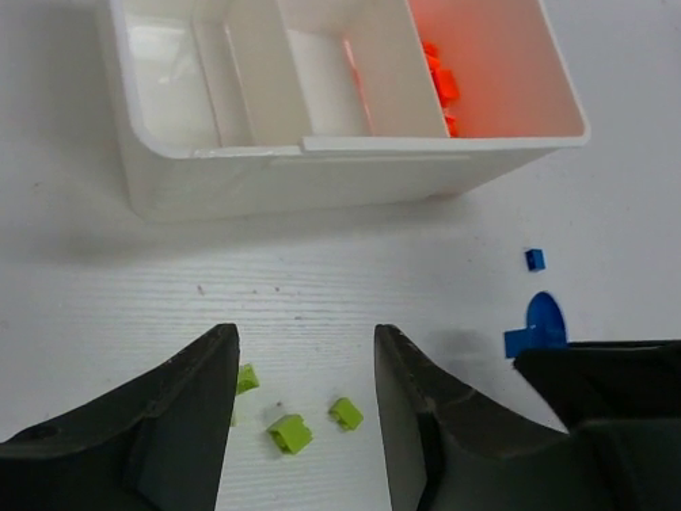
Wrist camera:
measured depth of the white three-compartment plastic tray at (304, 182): 26 cm
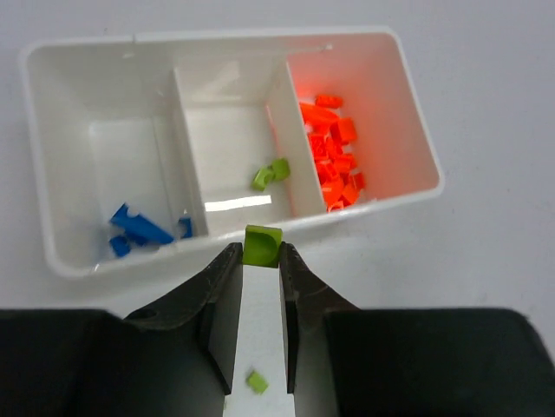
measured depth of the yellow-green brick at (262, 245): 14 cm
